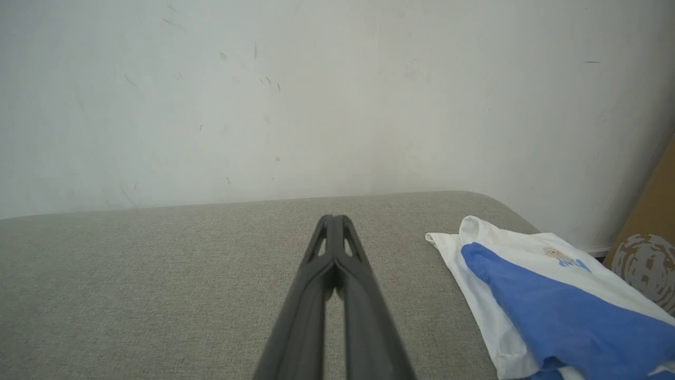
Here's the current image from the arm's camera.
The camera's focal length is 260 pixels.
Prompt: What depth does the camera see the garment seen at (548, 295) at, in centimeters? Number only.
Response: 21.3

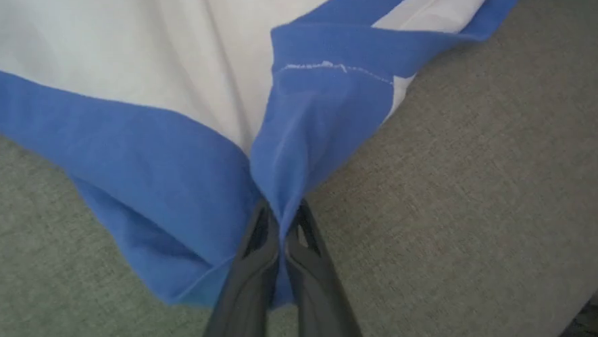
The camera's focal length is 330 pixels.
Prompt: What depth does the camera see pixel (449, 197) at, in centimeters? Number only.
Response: 15.2

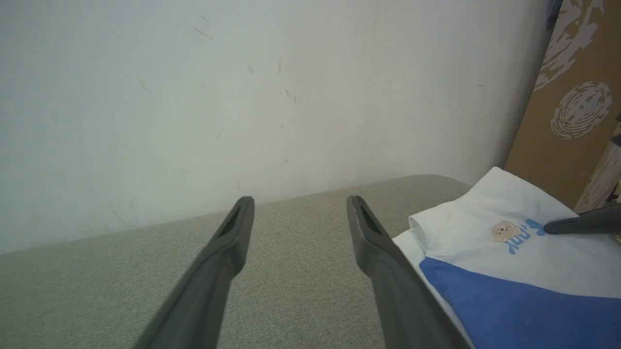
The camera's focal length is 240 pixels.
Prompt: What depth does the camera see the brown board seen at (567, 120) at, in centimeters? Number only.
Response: 72.9

